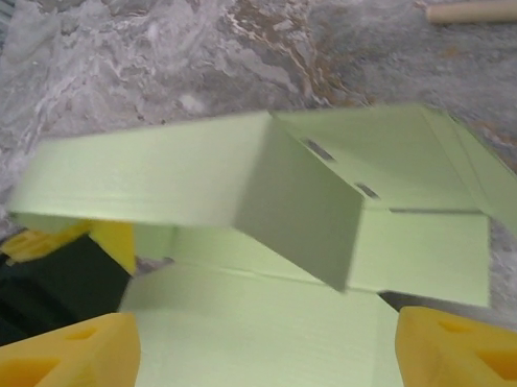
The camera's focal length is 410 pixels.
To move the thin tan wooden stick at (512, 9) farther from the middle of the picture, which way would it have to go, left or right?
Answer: Right
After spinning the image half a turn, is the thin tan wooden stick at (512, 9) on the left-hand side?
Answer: Yes
